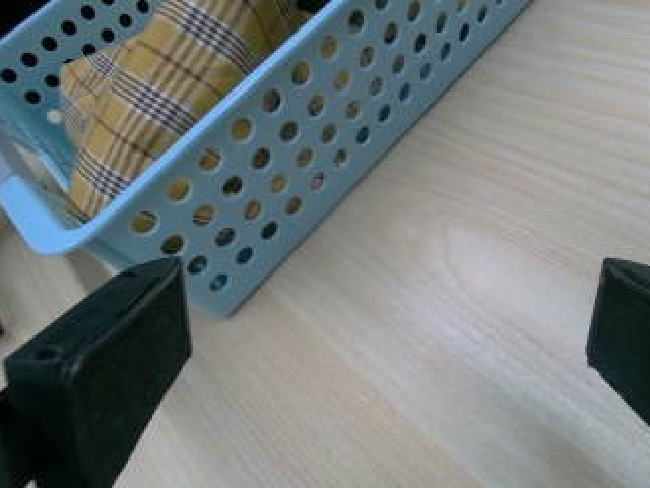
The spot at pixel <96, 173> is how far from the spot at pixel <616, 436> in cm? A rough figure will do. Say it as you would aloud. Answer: Nineteen centimetres.
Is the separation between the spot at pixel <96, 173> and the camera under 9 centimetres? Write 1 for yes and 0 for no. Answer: 0
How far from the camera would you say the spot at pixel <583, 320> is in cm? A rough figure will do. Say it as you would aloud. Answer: Fifteen centimetres.
